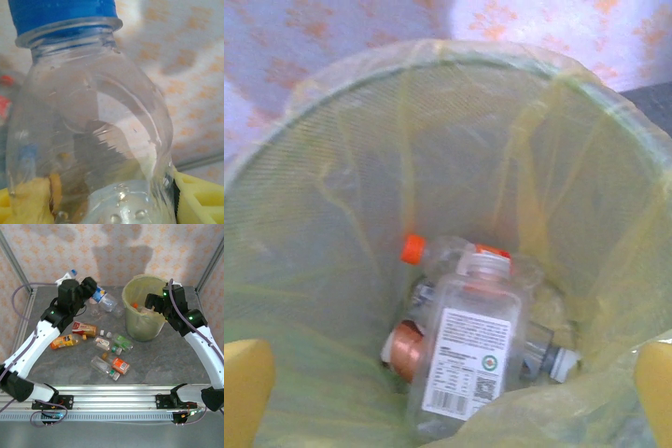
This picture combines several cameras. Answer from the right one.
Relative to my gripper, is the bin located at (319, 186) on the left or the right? Confirmed: left.
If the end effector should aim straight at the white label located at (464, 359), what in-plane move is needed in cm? Shift it 0.8 cm to the right and 15.9 cm down.
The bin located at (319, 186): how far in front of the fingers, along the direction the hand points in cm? Around 17.8 cm forward.
